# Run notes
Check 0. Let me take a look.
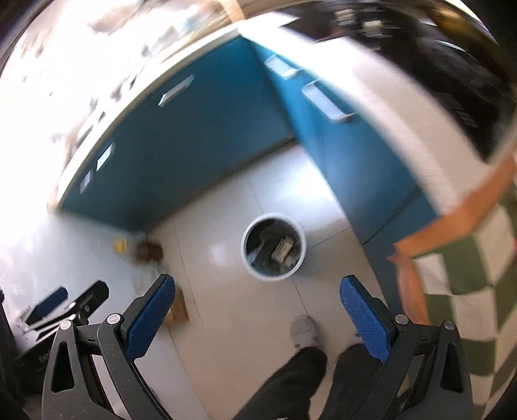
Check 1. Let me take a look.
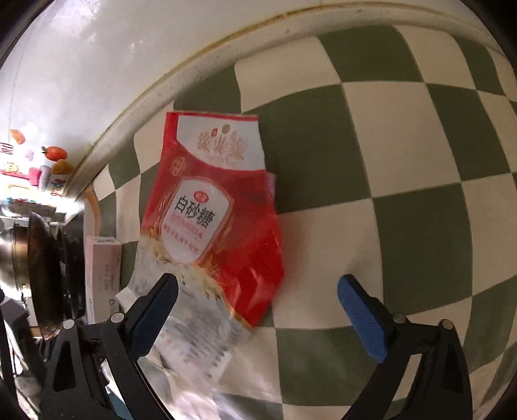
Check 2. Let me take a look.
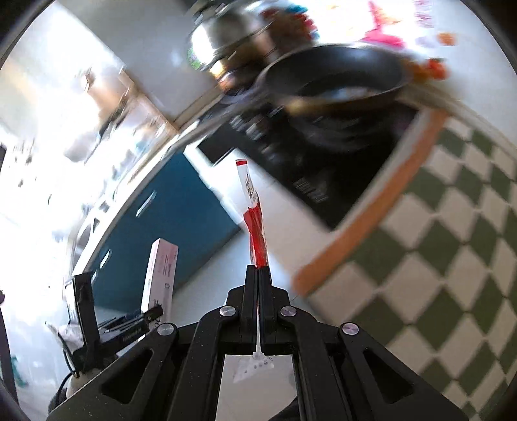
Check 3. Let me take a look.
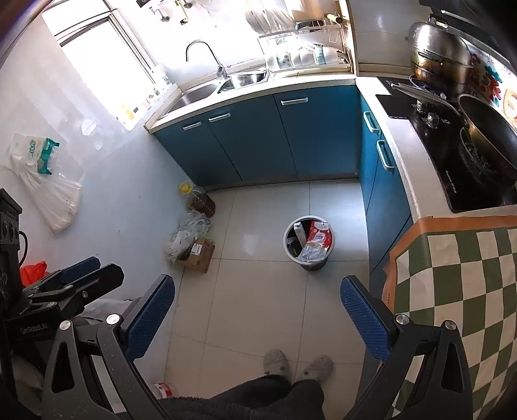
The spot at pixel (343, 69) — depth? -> 672 millimeters
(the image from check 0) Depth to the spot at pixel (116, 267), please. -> 933 millimeters
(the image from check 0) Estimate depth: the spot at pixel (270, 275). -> 758 millimeters
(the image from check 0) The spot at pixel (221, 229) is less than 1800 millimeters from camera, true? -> Yes
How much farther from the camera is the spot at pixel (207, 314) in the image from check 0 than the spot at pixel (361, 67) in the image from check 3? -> 328 millimeters
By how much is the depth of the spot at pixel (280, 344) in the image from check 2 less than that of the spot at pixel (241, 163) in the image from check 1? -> 73 millimeters
